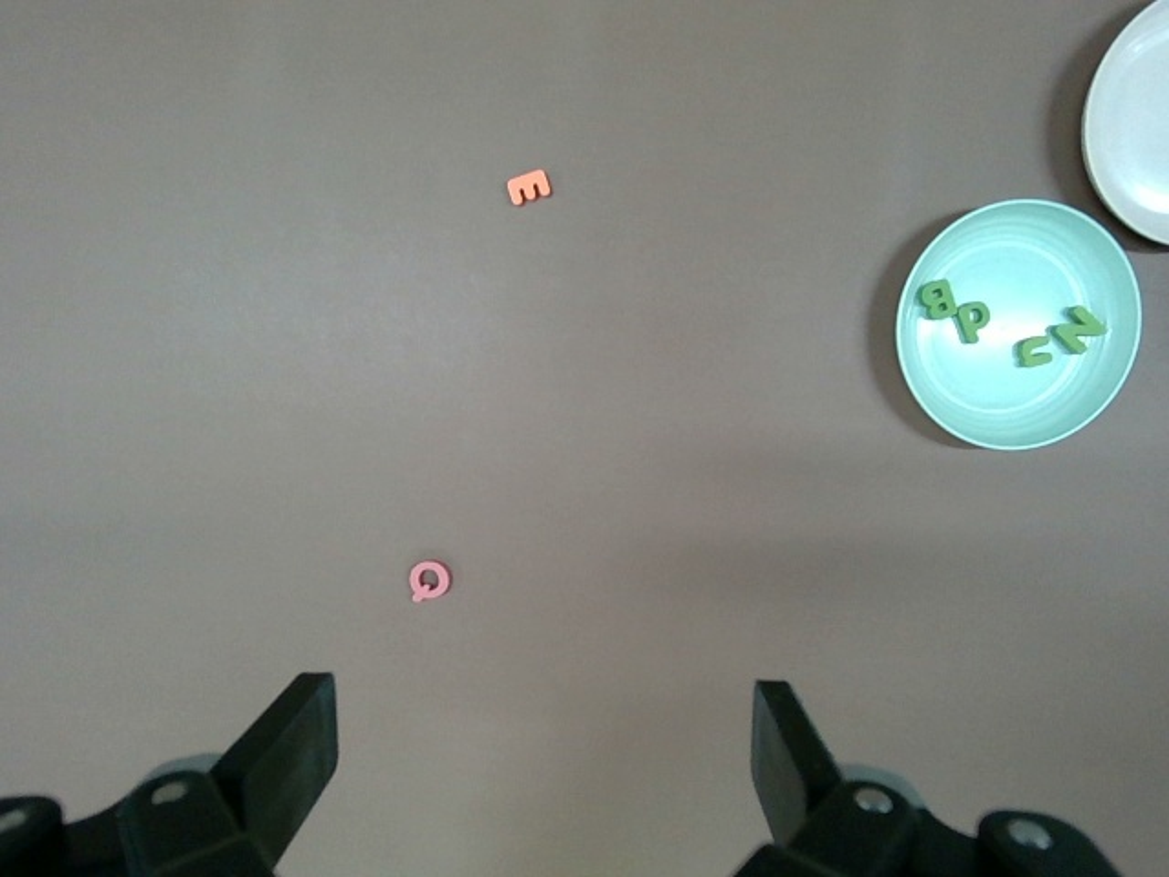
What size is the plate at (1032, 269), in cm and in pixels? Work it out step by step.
Actual span ≈ 19.6 cm
Edges: (929, 414), (1108, 234)
Span in pixels = √((1108 − 929)² + (414 − 234)²) = 254 px
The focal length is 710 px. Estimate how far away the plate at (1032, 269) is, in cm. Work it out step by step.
Depth = focal length × actual span ÷ span in pixels = 710 × 19.6 ÷ 254 = 54.8 cm
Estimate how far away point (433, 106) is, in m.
0.560
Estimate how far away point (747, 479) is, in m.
0.596
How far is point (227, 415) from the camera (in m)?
0.585
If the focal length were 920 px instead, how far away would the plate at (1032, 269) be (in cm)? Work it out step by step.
Depth = focal length × actual span ÷ span in pixels = 920 × 19.6 ÷ 254 = 71.0 cm
